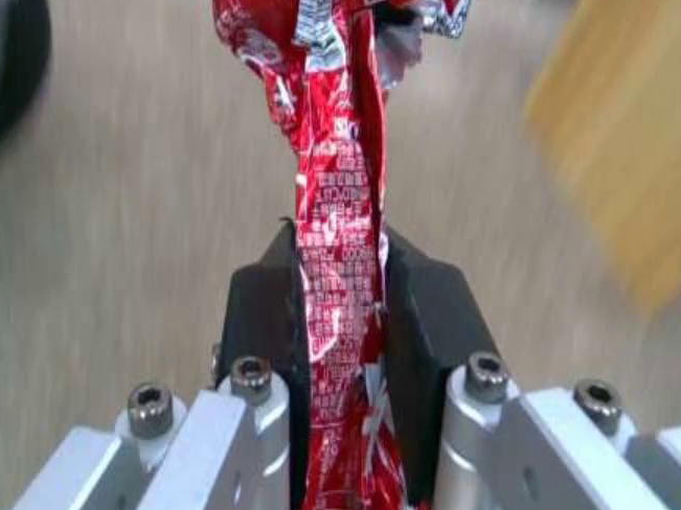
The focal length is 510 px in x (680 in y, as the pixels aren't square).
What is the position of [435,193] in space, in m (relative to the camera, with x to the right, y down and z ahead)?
(0.100, -0.049, 0.558)

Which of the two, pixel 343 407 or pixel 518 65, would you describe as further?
pixel 518 65

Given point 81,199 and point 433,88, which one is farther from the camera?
point 433,88

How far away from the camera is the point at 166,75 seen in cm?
54.5

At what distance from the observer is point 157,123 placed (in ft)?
1.676

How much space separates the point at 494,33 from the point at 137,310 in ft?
1.823

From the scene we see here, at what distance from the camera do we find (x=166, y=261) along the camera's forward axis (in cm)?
44.2

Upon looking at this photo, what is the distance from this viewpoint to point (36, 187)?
1.457 ft

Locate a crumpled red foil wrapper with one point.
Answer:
(342, 46)

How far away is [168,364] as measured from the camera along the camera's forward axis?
0.401 metres

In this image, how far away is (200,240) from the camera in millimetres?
461

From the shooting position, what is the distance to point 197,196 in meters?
0.482

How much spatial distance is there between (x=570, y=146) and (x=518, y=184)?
0.079m

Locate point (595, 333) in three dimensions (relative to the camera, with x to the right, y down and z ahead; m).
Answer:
(0.247, 0.058, 0.521)

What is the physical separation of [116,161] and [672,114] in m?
0.530

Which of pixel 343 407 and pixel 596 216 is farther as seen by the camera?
pixel 596 216

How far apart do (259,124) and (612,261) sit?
15.50 inches

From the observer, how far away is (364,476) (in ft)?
0.393
